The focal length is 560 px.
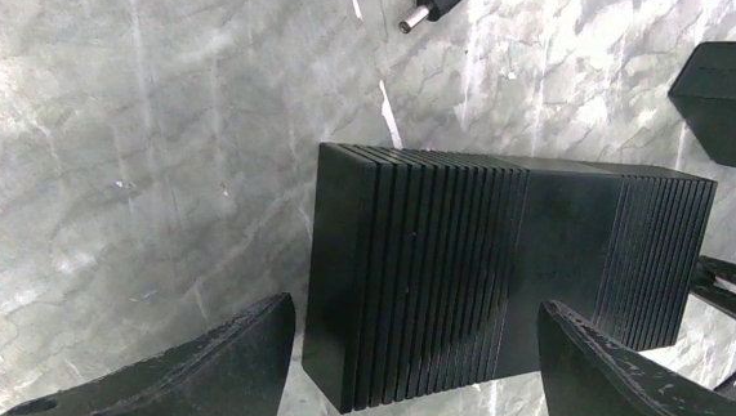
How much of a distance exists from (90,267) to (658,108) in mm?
194

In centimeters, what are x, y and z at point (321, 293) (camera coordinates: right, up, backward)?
(-1.2, -2.3, -15.1)

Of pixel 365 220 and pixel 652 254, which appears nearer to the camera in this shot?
pixel 365 220

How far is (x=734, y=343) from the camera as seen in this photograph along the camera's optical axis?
272 mm

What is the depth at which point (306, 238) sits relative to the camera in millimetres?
156

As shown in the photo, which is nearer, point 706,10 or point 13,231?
point 13,231

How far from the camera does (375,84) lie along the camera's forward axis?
15.4cm

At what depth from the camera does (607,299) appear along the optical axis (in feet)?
0.57

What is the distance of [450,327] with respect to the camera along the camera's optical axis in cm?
14.5

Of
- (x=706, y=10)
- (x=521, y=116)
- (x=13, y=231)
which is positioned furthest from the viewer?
(x=706, y=10)

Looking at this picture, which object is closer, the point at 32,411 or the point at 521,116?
the point at 32,411

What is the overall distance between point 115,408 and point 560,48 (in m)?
0.16

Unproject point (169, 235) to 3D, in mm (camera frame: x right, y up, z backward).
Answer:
(-47, -7, -141)

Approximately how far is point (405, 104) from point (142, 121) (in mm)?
67

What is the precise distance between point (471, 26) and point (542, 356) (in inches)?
3.73

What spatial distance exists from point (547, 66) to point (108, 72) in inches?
4.86

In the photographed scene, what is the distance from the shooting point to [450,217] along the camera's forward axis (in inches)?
5.47

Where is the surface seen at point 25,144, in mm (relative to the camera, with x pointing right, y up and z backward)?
(-70, 13, -125)

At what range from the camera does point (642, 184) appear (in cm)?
16.3

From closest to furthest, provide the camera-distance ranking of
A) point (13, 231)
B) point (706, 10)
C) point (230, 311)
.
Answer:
point (13, 231), point (230, 311), point (706, 10)

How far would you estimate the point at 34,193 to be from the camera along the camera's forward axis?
0.13m

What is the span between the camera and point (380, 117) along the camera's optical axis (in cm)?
15.7

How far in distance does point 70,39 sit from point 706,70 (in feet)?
0.65
